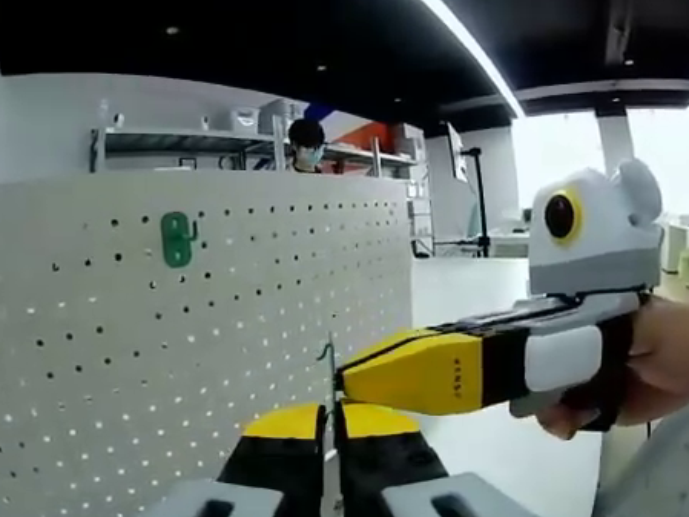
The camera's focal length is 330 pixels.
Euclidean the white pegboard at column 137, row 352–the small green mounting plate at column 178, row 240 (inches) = 3.9
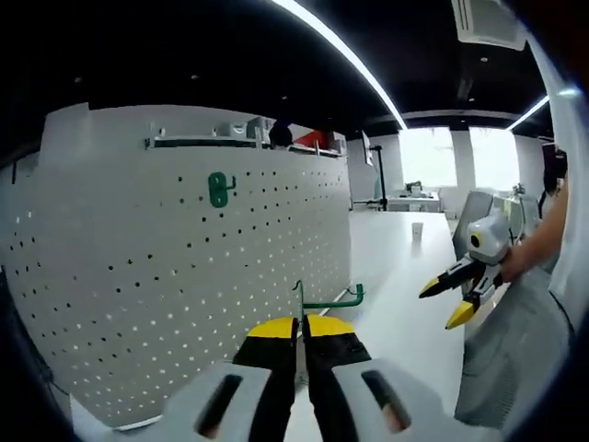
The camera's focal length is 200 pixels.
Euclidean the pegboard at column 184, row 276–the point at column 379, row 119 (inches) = 217.4
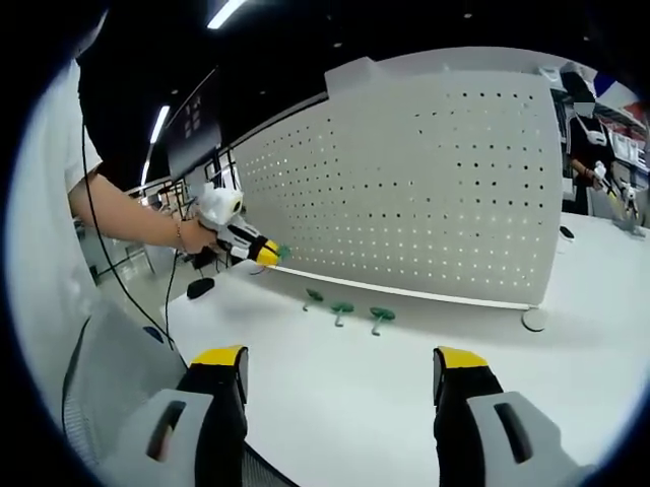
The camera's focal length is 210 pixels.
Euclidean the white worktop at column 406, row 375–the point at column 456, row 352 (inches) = 6.7
